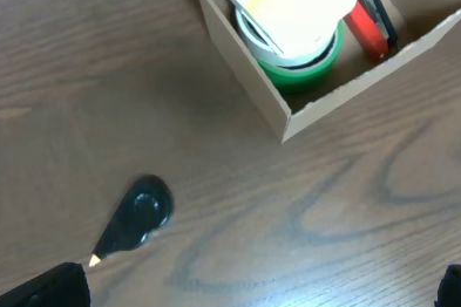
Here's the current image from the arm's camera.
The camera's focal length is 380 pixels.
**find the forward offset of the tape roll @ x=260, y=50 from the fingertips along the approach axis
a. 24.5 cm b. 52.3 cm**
a. 24.5 cm

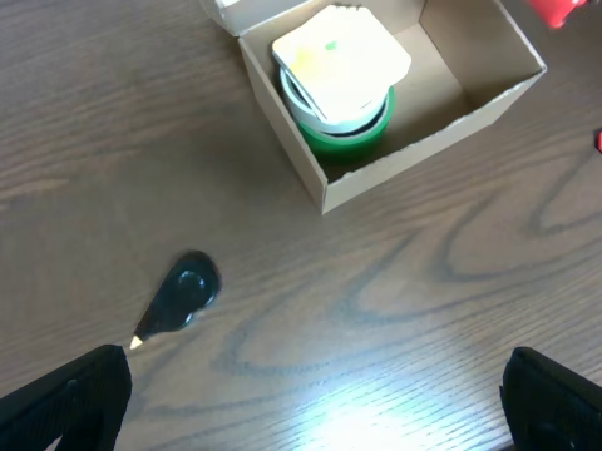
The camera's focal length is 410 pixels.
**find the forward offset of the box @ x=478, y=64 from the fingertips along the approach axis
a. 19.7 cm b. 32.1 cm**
b. 32.1 cm

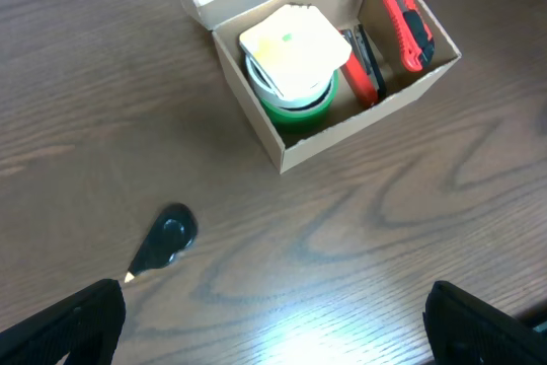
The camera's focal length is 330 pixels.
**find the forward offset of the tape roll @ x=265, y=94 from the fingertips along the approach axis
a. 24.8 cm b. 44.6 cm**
a. 24.8 cm

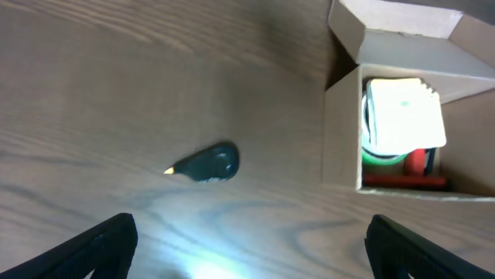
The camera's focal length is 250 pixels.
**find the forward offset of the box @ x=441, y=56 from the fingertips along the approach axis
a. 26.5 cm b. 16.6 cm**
a. 26.5 cm

